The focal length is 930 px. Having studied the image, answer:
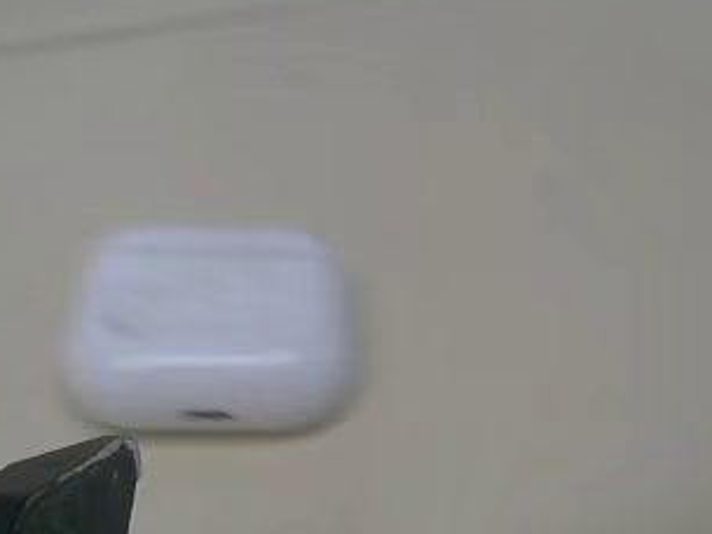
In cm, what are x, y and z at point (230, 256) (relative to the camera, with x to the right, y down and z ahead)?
(-2.4, -0.2, 18.3)

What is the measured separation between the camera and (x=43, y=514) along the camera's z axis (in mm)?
74

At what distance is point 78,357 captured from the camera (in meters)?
0.161

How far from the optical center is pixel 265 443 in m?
0.159

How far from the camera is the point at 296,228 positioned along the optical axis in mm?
205

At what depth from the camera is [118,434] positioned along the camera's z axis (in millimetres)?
159

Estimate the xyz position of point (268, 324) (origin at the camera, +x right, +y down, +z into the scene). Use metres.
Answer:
(-0.016, 0.011, 0.173)

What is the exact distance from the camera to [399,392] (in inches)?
6.78

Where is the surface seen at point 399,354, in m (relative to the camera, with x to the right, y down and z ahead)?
(0.008, 0.017, 0.180)

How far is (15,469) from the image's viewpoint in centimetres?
8.6

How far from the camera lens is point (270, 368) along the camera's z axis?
0.550 feet

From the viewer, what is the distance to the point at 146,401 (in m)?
0.161
